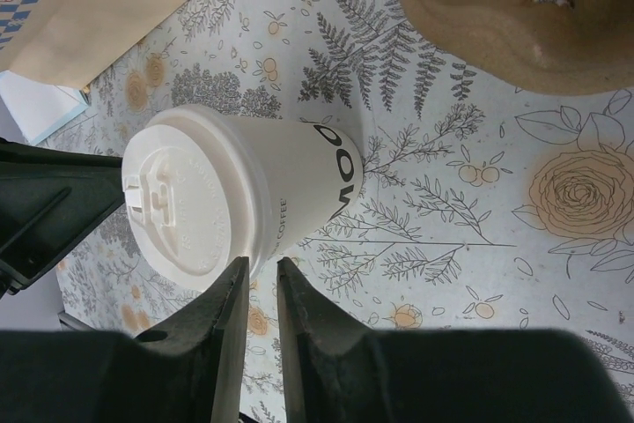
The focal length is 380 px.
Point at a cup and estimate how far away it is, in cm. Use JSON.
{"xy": [238, 181], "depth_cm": 15.0}
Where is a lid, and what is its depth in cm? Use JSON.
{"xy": [176, 198], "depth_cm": 17.1}
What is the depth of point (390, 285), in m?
0.24
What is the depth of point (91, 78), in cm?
42.0
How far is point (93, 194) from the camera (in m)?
0.20
